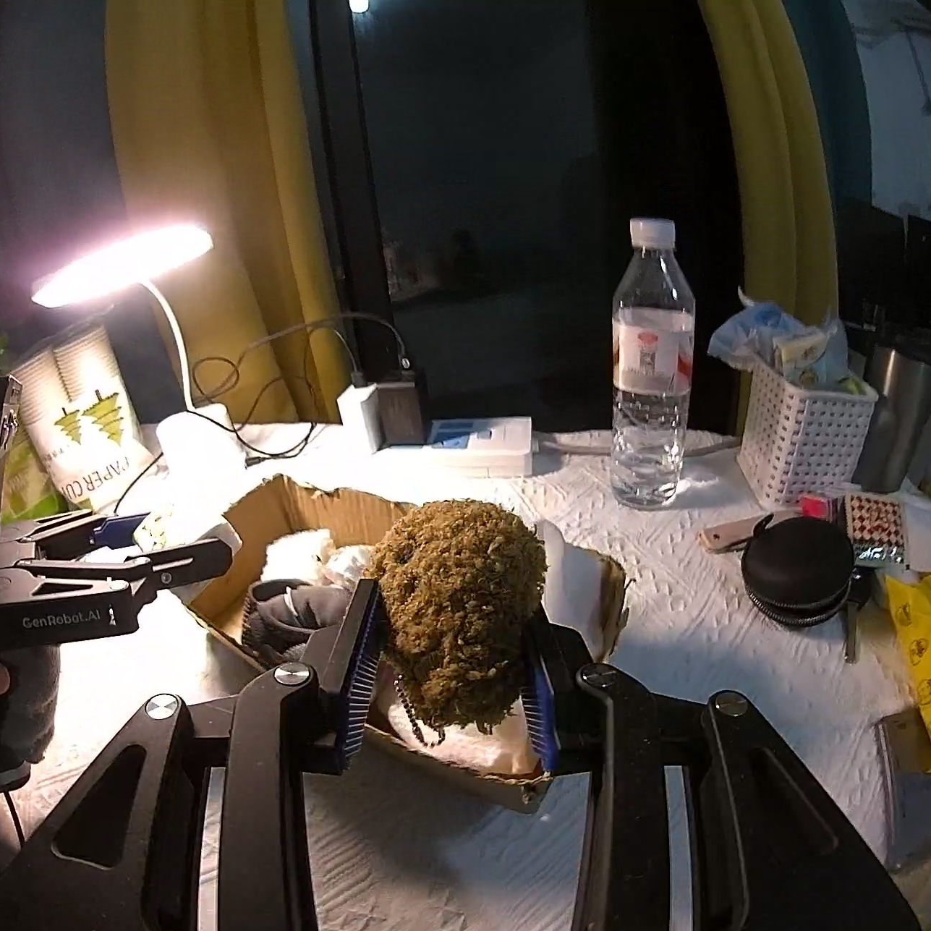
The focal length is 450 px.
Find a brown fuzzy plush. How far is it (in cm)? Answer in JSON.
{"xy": [461, 601], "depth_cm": 10.2}
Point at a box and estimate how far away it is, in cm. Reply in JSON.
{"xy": [291, 507], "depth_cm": 33.6}
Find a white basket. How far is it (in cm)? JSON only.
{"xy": [805, 427], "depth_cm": 25.9}
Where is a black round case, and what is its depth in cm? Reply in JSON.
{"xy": [798, 572], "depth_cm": 20.5}
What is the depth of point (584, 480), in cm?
38.9
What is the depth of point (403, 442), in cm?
42.3
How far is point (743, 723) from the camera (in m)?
0.056
